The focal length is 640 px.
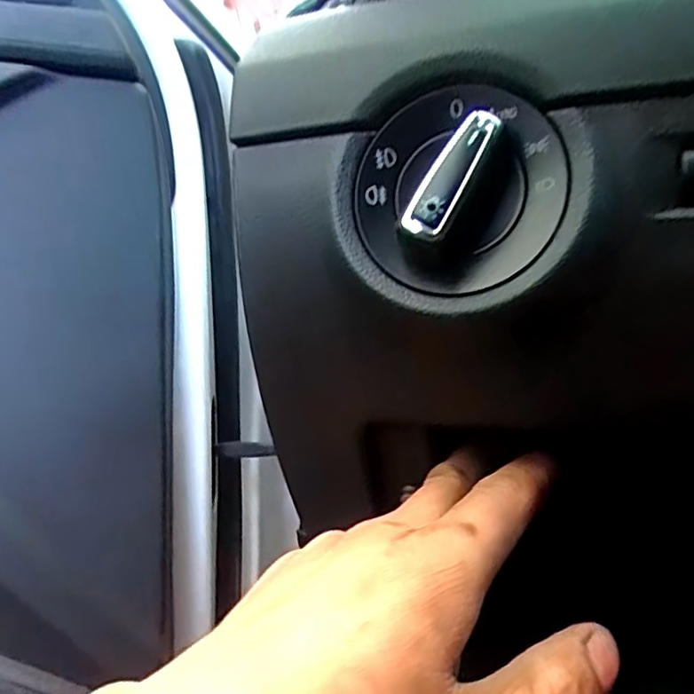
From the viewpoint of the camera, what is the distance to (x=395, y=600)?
0.506 feet

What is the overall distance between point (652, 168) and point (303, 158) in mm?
100

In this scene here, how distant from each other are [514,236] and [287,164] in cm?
7.4

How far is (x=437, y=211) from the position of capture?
17.3 cm

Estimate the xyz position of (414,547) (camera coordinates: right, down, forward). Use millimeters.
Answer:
(18, 53, 168)

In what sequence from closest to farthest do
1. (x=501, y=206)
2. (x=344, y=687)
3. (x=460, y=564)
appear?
(x=344, y=687) < (x=460, y=564) < (x=501, y=206)

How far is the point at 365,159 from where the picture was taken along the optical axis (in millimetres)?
187

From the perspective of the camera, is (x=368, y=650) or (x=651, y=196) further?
(x=651, y=196)

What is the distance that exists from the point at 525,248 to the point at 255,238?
0.302ft

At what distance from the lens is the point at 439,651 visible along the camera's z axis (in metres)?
0.148

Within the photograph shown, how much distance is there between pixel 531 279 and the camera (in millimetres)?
174

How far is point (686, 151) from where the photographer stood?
0.538ft

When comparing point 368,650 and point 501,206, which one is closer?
point 368,650

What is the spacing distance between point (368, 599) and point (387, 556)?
14mm

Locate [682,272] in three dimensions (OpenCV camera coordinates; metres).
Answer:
(0.091, -0.020, 0.172)

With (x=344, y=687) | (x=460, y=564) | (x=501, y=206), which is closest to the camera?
(x=344, y=687)

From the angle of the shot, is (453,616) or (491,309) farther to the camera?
(491,309)

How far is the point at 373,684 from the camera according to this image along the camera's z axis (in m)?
0.142

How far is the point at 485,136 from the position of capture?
0.171m

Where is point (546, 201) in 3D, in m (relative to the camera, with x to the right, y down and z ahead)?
(0.055, -0.040, 0.176)

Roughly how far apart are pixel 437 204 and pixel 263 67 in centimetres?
7.1

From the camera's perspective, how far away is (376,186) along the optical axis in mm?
190
